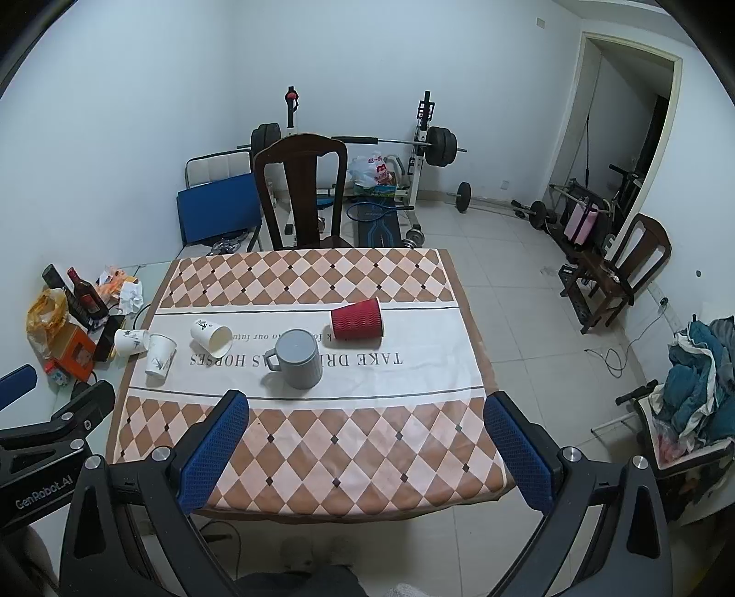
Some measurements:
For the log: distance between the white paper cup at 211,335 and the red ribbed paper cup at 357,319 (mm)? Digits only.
309
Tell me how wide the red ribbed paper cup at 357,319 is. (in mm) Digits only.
104
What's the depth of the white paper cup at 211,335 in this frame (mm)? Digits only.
524
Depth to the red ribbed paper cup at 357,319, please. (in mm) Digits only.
576
